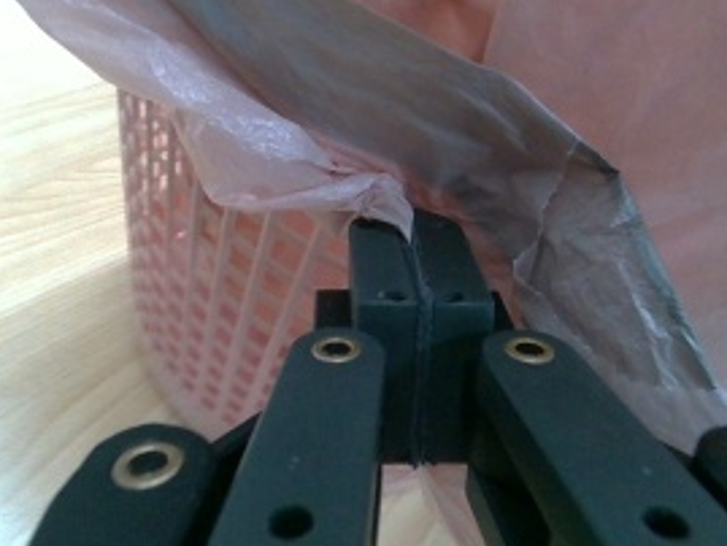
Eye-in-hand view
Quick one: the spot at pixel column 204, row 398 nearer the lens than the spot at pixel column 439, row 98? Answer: No.
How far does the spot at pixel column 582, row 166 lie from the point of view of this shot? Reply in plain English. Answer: From the lens, the spot at pixel column 582, row 166 is about 102 millimetres away.
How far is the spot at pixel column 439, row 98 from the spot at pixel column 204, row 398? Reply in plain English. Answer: The spot at pixel column 204, row 398 lies at a distance from the spot at pixel column 439, row 98 of about 151 millimetres.
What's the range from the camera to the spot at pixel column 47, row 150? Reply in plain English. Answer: The spot at pixel column 47, row 150 sits 304 millimetres from the camera.
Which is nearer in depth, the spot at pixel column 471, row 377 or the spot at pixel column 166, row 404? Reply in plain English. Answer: Measured from the camera, the closer of the spot at pixel column 471, row 377 and the spot at pixel column 166, row 404 is the spot at pixel column 471, row 377.
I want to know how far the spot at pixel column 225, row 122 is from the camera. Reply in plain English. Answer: Seen from the camera, the spot at pixel column 225, row 122 lies at a depth of 111 millimetres.
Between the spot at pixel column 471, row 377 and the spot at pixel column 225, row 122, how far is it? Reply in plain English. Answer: distance from the spot at pixel column 225, row 122 to the spot at pixel column 471, row 377 is roughly 65 millimetres
